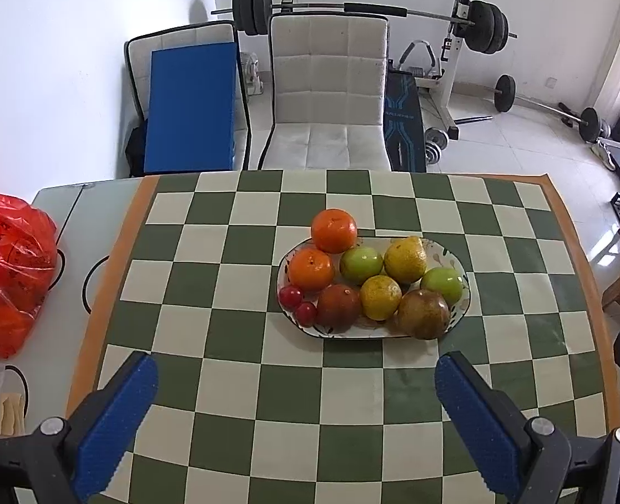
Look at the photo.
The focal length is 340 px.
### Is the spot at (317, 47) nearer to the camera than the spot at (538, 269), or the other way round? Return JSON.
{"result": "spot at (538, 269)"}

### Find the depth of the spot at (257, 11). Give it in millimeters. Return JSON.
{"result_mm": 1365}

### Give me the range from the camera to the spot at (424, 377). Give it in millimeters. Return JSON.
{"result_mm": 408}

